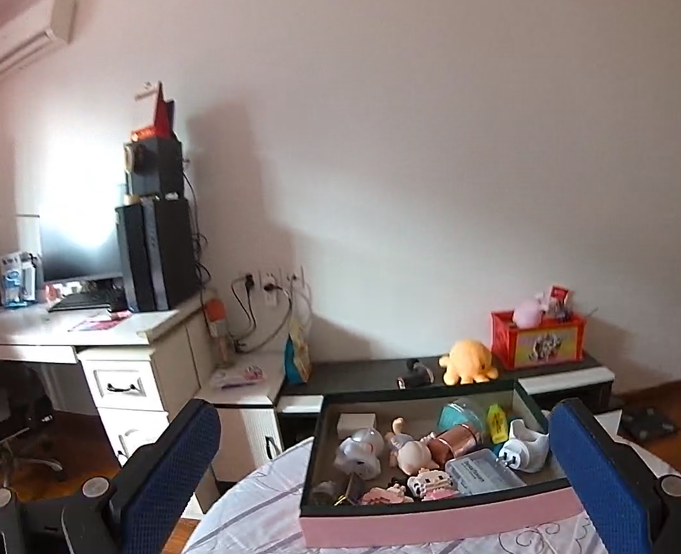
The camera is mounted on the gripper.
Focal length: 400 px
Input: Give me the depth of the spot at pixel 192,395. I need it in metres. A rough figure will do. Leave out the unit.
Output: 1.3
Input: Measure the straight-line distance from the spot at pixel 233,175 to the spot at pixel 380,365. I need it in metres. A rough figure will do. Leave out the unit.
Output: 0.9
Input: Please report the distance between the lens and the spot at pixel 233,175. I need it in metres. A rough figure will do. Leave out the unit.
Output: 1.5
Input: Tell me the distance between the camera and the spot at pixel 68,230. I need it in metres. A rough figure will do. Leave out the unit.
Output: 1.4
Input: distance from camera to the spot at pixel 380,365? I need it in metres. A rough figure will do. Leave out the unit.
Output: 1.5
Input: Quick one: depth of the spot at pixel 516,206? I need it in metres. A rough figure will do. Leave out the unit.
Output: 1.4
